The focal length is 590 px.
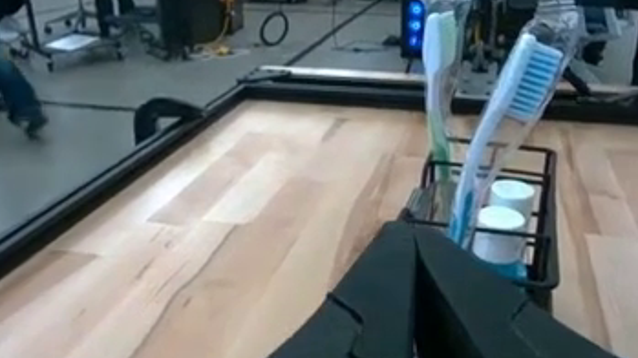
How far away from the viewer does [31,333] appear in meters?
0.41

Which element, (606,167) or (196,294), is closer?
(196,294)

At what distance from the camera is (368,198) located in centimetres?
54.5

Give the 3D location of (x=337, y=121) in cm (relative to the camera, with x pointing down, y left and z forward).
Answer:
(-7.1, -2.3, 72.6)

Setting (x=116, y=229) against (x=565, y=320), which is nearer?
(x=565, y=320)

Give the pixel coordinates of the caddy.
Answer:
(542,256)

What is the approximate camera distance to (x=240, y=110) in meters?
0.77

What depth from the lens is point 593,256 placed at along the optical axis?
44.4 cm

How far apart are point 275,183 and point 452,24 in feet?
1.03

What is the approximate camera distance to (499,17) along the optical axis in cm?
71.0

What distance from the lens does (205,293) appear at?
432mm

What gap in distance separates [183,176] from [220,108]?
175 mm

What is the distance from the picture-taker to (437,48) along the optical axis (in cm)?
30.1

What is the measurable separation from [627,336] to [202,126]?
0.51 m

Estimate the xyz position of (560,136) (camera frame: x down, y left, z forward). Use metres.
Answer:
(-0.049, -0.276, 0.659)

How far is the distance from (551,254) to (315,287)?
0.20 m

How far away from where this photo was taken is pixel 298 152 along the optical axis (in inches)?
25.49
